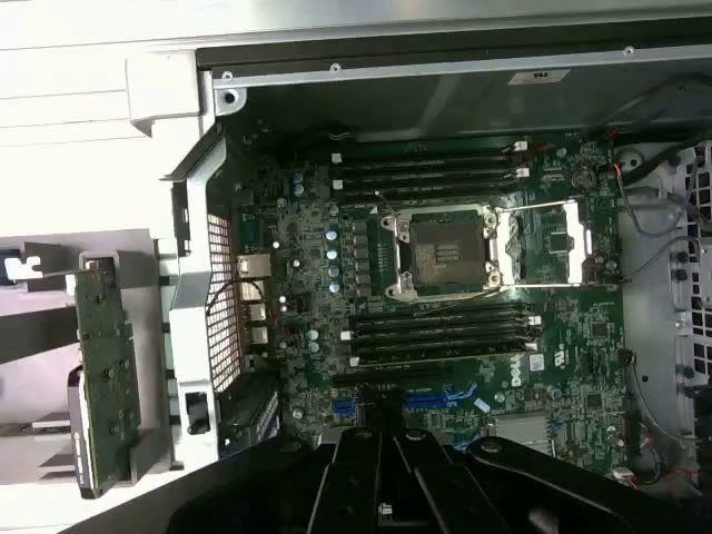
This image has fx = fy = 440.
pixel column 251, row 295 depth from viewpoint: 0.33 m
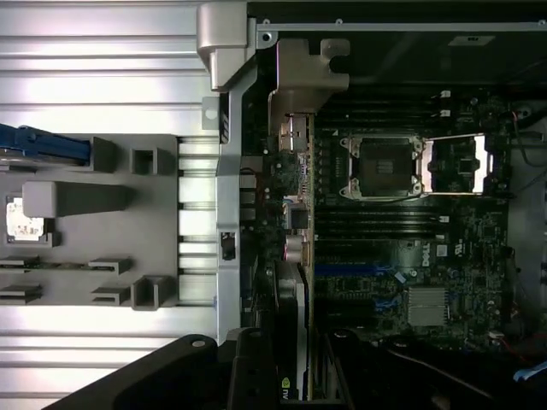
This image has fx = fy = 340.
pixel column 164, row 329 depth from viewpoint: 0.41 m
